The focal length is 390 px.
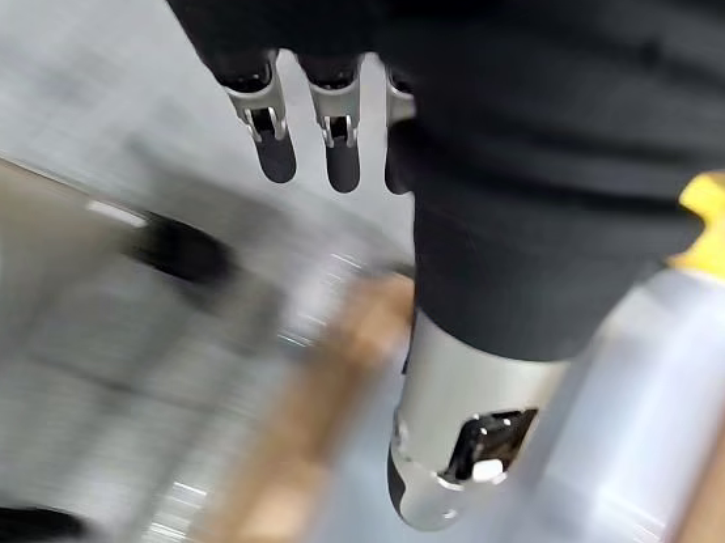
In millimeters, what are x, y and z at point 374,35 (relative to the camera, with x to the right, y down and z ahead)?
(2, -37, 63)

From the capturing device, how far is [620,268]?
0.059 m

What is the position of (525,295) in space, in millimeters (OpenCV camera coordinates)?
(27, 4, 64)

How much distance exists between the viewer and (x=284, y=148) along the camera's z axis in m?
0.178

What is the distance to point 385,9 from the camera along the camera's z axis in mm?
58

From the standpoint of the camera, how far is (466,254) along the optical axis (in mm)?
66

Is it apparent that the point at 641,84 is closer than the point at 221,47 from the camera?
Yes

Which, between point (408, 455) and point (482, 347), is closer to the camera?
point (482, 347)

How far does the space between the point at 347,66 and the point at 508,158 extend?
8.8cm

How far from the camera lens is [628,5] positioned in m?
0.040

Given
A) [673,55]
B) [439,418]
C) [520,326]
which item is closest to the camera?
[673,55]

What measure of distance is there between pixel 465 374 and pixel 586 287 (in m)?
0.029

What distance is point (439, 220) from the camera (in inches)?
2.62

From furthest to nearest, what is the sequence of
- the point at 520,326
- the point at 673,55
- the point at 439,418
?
the point at 439,418 → the point at 520,326 → the point at 673,55

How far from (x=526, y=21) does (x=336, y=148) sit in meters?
0.136

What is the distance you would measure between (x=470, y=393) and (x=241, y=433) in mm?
511

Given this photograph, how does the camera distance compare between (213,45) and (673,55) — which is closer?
(673,55)

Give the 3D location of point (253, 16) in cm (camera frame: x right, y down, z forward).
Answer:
(-2.0, -4.6, 7.5)

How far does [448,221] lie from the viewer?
0.214 feet

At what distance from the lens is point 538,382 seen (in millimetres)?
74

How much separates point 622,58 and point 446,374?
0.060 meters

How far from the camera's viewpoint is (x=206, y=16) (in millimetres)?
80
